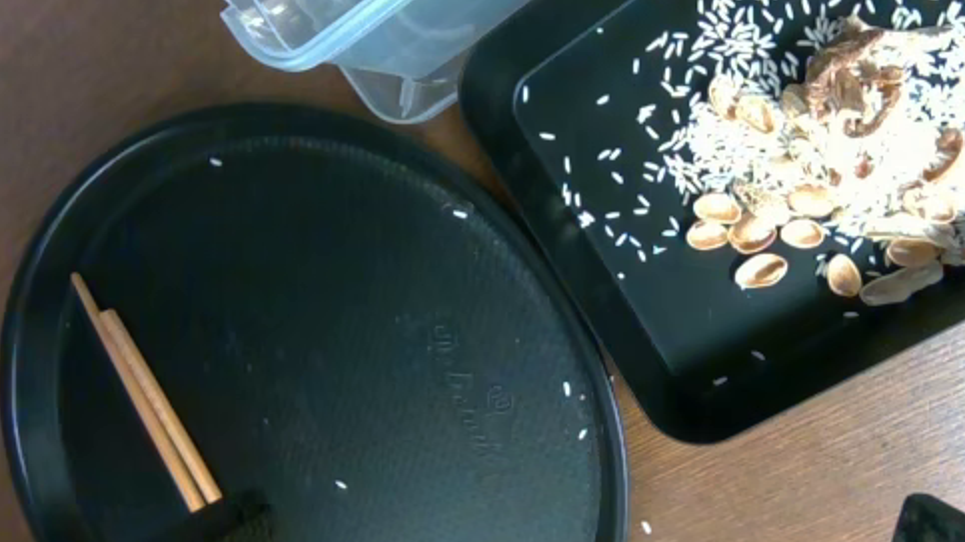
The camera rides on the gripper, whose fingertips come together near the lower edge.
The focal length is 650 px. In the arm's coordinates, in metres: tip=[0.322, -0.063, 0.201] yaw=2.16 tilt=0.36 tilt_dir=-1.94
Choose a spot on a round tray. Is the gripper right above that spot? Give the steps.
Round tray: pixel (332, 291)
Going straight down, the gripper lands at: (678, 304)
Gap right in the image ≈ -0.175 m
Gap up in the image ≈ -0.001 m
Image right, in the arm's axes = (cos(yaw), sin(yaw)) = (cos(2.16), sin(2.16)) = (-0.556, 0.831)
Image up, in the arm's axes = (-sin(yaw), cos(yaw)) = (-0.831, -0.556)
Move = gap right * image right + gap up * image up = -0.175 * (-0.556, 0.831) + (-0.001) * (-0.831, -0.556) = (0.098, -0.145) m
Goal = tip + move = (0.322, -0.063) + (0.098, -0.145) = (0.420, -0.208) m
Length of the move = sqrt(0.098^2 + (-0.145)^2) = 0.175 m
Lined up (within 0.02 m)? 0.175 >= 0.02, so no
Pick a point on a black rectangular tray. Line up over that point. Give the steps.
Black rectangular tray: pixel (722, 351)
Going straight down, the gripper lands at: (678, 304)
Gap right in the image ≈ 0.020 m
Gap up in the image ≈ -0.021 m
Image right, in the arm's axes = (cos(yaw), sin(yaw)) = (cos(2.16), sin(2.16)) = (-0.556, 0.831)
Image up, in the arm's axes = (-sin(yaw), cos(yaw)) = (-0.831, -0.556)
Move = gap right * image right + gap up * image up = 0.020 * (-0.556, 0.831) + (-0.021) * (-0.831, -0.556) = (0.006, 0.028) m
Goal = tip + move = (0.322, -0.063) + (0.006, 0.028) = (0.328, -0.035) m
Length of the move = sqrt(0.006^2 + 0.028^2) = 0.029 m
Already lined up (within 0.02 m)? 0.029 >= 0.02, so no
